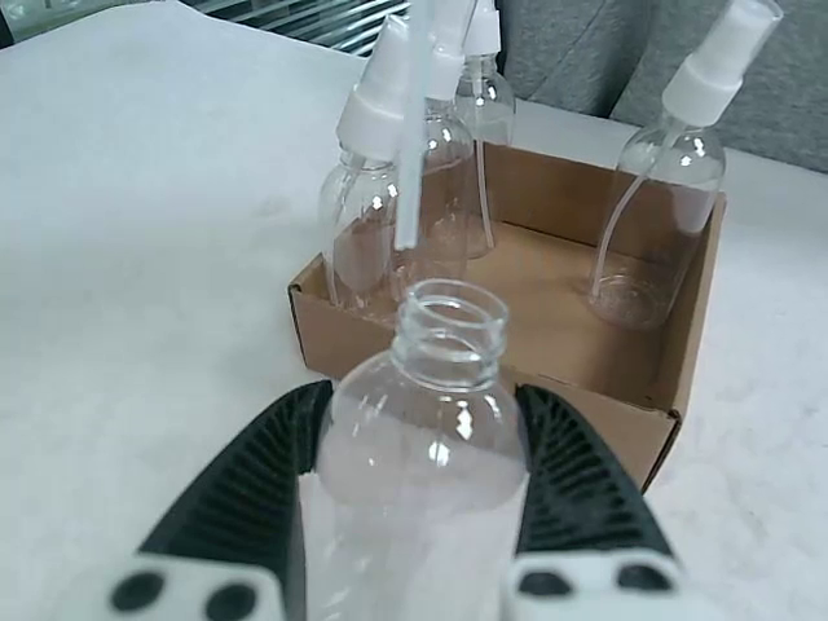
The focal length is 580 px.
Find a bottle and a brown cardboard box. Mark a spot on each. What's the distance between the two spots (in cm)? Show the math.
Bottle: pixel (670, 164), depth ~ 23.2 cm
Brown cardboard box: pixel (625, 378), depth ~ 26.5 cm
Gap in the image plane ~ 8.9 cm
Depth gap = 26.5 - 23.2 = 3.3 cm
Straight-line distance = sqrt(gap in the image plane**2 + depth gap**2) = sqrt(8.9**2 + 3.3**2) = 9.5 cm
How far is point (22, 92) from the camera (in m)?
0.49
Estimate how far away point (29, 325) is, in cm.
29.1
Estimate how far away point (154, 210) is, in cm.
36.4
